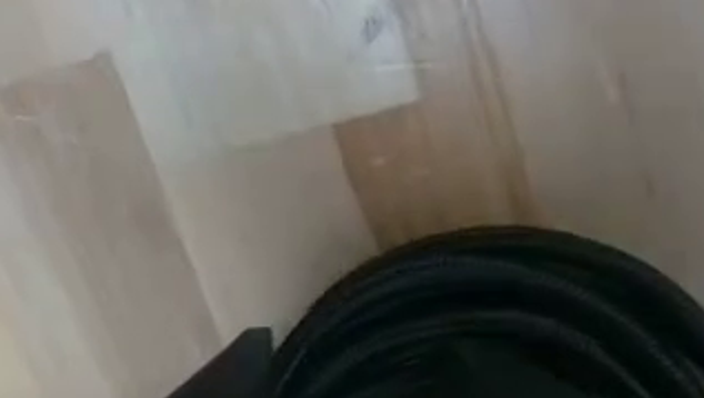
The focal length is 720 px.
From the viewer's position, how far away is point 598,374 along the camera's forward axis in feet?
0.32

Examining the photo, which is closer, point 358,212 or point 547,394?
point 547,394

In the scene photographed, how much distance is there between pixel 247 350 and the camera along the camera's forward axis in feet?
0.31

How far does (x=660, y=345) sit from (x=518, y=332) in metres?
0.02

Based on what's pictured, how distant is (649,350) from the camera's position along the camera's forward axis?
94mm

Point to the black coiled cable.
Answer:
(529, 292)

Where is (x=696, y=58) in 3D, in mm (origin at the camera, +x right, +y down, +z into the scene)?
(40, -16, 87)

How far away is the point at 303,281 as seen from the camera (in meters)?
0.11

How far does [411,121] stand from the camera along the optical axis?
9.7cm

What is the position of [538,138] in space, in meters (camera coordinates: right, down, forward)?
(0.023, -0.007, 0.094)

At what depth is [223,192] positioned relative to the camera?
10.6 cm

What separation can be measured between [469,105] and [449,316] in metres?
0.03

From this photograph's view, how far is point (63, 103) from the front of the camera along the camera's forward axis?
10.7 centimetres

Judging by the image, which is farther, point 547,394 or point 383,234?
point 383,234

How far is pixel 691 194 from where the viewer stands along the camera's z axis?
0.301 ft

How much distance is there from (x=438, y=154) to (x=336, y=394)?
0.126 feet
